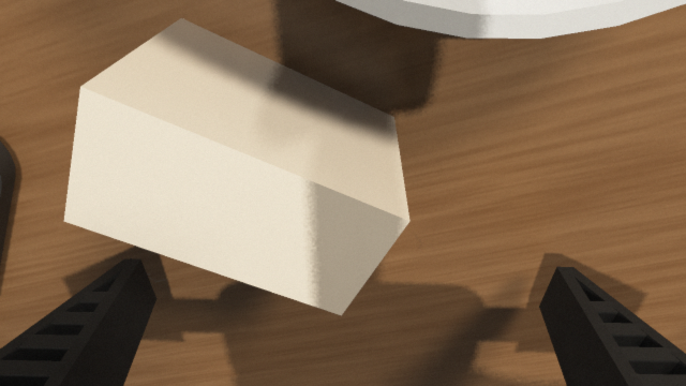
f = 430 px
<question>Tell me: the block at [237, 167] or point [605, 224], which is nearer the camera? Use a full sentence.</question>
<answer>The nearer to the camera, of the block at [237, 167] and point [605, 224], is the block at [237, 167].</answer>
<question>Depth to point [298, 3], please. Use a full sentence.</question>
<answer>The depth at point [298, 3] is 8.3 centimetres.</answer>
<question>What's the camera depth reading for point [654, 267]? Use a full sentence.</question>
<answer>The camera sees point [654, 267] at a depth of 11.8 centimetres.</answer>
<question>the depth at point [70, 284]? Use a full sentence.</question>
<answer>Measured from the camera, point [70, 284] is 13.0 centimetres away.</answer>
